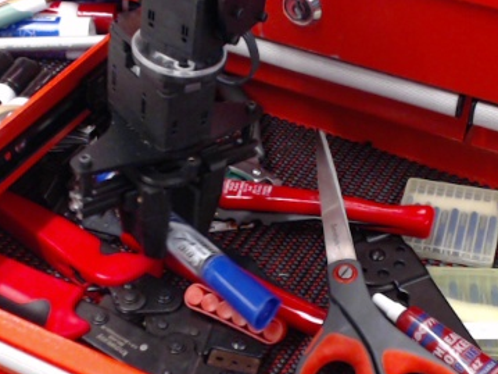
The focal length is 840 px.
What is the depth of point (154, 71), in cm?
34.5
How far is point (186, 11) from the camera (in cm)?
33.1
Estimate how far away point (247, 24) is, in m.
0.354
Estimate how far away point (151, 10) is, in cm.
33.9
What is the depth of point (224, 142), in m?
0.419
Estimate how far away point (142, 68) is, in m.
0.348
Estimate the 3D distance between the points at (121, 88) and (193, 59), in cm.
5.2
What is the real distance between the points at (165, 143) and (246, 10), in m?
0.068
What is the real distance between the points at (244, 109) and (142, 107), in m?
0.058
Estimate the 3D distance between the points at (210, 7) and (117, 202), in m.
0.102
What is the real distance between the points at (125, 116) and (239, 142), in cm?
6.1
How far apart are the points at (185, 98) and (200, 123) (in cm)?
1.9
